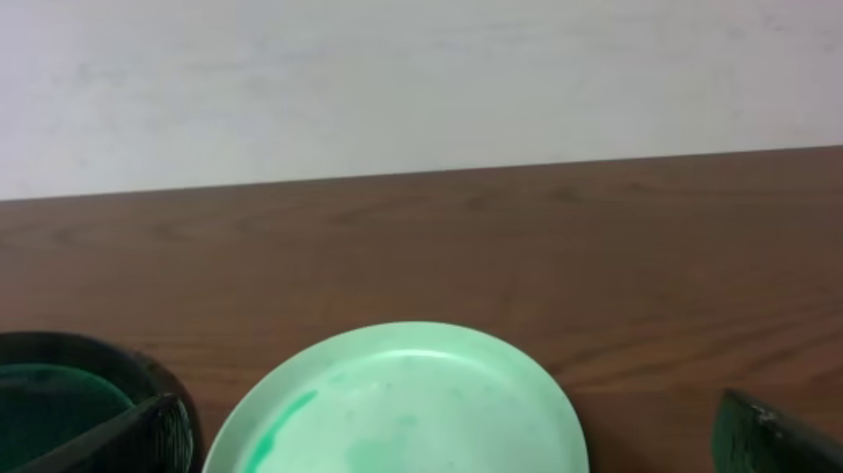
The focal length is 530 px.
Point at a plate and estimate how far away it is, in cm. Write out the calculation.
Pixel: (403, 439)
Endpoints: (220, 431), (581, 431)
Span in the image = 581 - 220 = 361 px
True span ≈ 19.1 cm
Depth = focal length * true span / span in the image = 530 * 19.1 / 361 = 28.0 cm
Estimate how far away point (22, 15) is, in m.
0.559
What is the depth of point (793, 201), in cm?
50.5
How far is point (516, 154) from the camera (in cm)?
61.6
